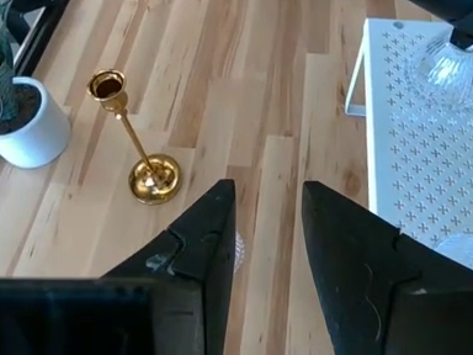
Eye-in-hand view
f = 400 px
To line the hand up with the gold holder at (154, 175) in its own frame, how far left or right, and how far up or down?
10.8 cm to the left and 15.7 cm down
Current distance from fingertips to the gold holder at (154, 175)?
About 39.6 cm
